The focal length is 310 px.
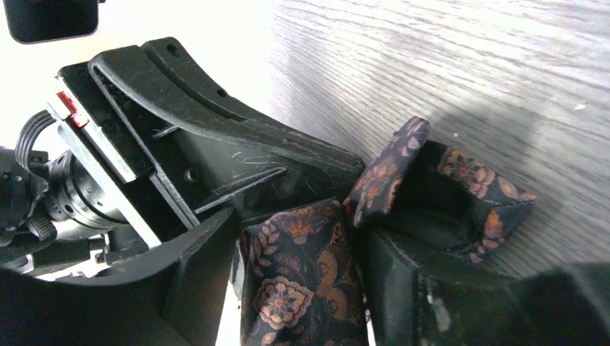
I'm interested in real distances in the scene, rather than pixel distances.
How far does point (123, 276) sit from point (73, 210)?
0.14m

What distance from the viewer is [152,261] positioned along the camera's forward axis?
0.268ft

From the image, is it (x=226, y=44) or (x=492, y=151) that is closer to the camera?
(x=492, y=151)

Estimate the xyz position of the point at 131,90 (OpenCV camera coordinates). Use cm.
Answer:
(-6.8, -3.4, 12.3)

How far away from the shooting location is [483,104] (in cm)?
9.0

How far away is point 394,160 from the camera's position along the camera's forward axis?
0.10 metres

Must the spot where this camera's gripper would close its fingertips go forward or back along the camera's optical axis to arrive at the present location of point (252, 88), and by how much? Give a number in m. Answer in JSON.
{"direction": "forward", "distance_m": 0.107}

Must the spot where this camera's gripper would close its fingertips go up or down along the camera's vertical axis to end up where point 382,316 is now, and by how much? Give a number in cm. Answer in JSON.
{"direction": "down", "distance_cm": 2.7}

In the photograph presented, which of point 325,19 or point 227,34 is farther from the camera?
point 227,34

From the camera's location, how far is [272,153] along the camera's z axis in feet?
0.45

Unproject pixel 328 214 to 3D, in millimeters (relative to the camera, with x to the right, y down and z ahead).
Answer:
(9, 13, 109)

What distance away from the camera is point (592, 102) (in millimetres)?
69

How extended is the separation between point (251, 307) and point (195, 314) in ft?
0.06

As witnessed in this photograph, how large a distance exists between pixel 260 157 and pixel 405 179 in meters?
0.06

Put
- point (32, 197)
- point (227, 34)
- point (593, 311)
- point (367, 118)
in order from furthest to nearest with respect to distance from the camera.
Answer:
point (227, 34) → point (32, 197) → point (367, 118) → point (593, 311)

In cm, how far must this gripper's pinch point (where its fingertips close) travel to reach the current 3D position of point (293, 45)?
10.3

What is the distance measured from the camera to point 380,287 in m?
0.10

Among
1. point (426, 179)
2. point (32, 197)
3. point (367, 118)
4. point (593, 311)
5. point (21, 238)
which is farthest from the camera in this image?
point (21, 238)

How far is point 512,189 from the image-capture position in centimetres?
8.2

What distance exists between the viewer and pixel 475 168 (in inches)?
3.54

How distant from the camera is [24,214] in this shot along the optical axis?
0.17 meters

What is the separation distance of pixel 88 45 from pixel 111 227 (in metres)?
0.50

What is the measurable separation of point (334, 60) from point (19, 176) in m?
0.17

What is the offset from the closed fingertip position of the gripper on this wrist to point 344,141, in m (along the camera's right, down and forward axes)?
(0.024, -0.036, 0.006)

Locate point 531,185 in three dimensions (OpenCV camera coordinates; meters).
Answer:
(0.062, 0.002, 0.083)

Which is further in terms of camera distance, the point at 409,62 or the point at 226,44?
the point at 226,44

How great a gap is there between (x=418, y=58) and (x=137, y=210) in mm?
132
